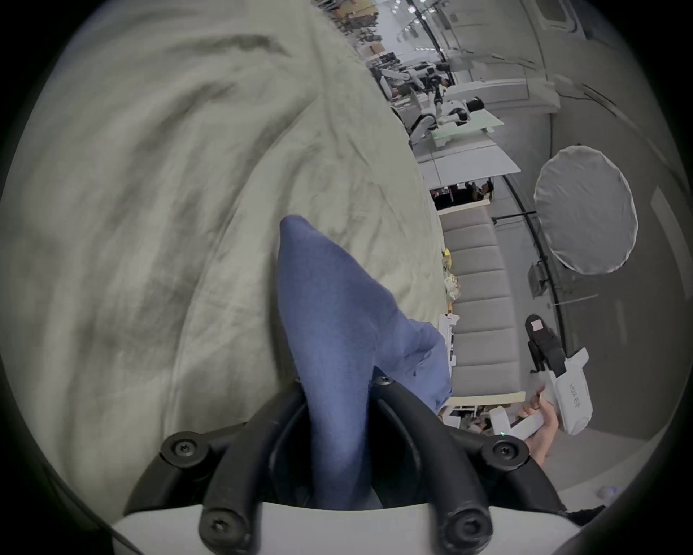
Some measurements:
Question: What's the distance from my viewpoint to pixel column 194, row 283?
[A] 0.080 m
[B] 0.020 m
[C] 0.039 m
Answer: [A] 0.080 m

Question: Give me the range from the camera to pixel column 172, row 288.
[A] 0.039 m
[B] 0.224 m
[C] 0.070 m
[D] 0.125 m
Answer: [C] 0.070 m

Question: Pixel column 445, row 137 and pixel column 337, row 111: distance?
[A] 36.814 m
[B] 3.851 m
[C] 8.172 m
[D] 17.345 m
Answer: [B] 3.851 m

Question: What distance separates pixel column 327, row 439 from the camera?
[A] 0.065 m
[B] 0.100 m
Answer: [A] 0.065 m

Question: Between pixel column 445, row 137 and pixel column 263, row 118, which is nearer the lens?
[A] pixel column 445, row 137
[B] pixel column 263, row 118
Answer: [B] pixel column 263, row 118

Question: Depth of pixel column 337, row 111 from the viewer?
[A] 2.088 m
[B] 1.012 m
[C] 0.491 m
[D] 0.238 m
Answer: [D] 0.238 m

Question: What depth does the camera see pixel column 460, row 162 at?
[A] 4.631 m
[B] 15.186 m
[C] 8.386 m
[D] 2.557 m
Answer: [D] 2.557 m

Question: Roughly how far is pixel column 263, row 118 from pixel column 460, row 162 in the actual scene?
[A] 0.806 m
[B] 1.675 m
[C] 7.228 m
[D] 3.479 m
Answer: [D] 3.479 m

